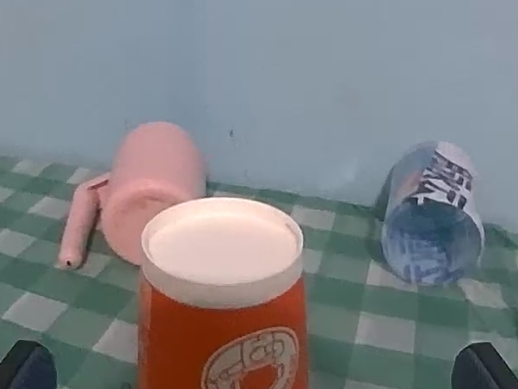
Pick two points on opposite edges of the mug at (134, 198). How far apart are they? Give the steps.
Actual size ≈ 12.9 cm
Edge pixels: (70, 268), (190, 138)
Apparent size = √((190 − 70)² + (268 − 138)²) = 177 px
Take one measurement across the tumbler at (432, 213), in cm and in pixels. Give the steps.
Actual size ≈ 6.2 cm
Edge pixels: (381, 222), (475, 206)
Apparent size = √((475 − 381)² + (222 − 206)²) = 95 px
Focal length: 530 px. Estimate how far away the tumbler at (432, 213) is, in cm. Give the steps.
Distance = focal length × actual size ÷ apparent size = 530 × 6.2 ÷ 95 = 34.6 cm
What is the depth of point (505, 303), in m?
0.332
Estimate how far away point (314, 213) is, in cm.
43.9
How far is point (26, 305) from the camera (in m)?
0.319
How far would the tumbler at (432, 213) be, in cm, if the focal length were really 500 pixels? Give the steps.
Distance = focal length × actual size ÷ apparent size = 500 × 6.2 ÷ 95 = 32.6 cm
